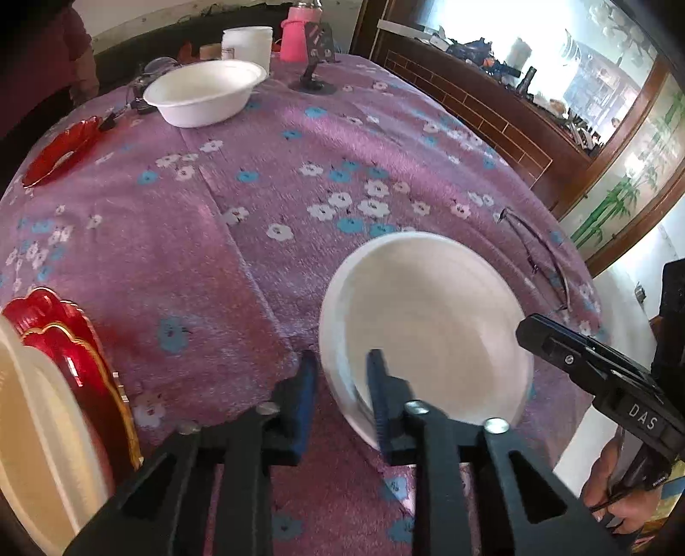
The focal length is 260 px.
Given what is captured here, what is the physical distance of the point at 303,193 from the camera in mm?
214

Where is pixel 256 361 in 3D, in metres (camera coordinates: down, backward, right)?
(0.042, -0.142, -0.049)

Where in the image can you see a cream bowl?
(38, 431)

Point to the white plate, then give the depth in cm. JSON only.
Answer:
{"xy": [428, 325], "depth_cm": 16.3}

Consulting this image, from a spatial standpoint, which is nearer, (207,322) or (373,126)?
(207,322)

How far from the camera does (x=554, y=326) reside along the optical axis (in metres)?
0.119

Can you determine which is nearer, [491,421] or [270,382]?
[491,421]

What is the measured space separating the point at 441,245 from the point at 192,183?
214 mm

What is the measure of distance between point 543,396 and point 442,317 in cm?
13.1

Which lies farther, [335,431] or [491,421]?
[335,431]

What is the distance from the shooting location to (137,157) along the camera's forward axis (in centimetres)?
20.1

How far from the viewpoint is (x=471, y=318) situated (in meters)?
0.162

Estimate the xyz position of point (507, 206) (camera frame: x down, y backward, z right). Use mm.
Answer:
(-108, -285, 219)

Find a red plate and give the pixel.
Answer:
[73,342]

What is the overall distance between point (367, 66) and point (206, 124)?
0.468 meters

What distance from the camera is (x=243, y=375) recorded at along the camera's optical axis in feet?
0.449

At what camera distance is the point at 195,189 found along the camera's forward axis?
0.194 m

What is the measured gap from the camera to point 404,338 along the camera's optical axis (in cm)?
15.7

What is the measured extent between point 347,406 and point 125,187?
0.274 metres

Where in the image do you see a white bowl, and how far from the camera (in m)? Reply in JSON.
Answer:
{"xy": [205, 91], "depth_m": 0.244}

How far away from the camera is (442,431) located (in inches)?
2.55
